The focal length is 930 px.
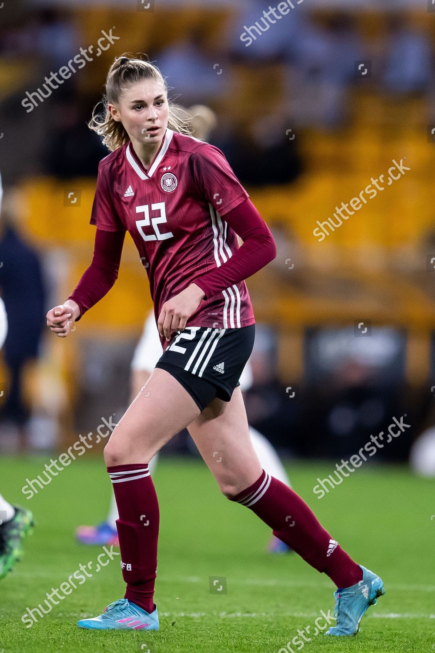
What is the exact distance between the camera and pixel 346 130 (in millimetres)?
14336

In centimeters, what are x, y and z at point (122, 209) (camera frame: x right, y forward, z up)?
(-38, 372, 47)

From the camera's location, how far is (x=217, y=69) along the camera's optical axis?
14633mm

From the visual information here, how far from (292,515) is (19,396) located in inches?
318

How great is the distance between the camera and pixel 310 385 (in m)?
11.8

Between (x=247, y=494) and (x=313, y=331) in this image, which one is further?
(x=313, y=331)

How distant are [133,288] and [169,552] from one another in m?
7.52

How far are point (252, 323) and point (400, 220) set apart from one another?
33.4 ft

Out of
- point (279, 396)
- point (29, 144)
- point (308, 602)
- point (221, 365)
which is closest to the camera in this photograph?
point (221, 365)

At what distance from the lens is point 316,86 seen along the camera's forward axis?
14.4m

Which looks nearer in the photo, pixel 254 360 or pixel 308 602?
pixel 308 602

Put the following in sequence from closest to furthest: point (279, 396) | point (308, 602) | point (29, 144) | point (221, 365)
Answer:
1. point (221, 365)
2. point (308, 602)
3. point (279, 396)
4. point (29, 144)

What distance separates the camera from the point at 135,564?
3.48 meters

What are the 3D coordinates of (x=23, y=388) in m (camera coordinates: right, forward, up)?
(-2.47, 11.84, -0.80)

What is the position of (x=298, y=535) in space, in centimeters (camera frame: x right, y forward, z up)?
(32, 366, -82)

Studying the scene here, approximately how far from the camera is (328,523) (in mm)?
7227

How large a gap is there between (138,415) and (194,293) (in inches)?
19.6

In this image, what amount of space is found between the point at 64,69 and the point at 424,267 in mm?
6403

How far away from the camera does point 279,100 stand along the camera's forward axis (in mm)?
14547

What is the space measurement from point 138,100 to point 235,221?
0.59 metres

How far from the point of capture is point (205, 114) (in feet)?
17.7

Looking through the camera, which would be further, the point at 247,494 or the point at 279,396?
the point at 279,396

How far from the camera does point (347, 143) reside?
14.2 meters
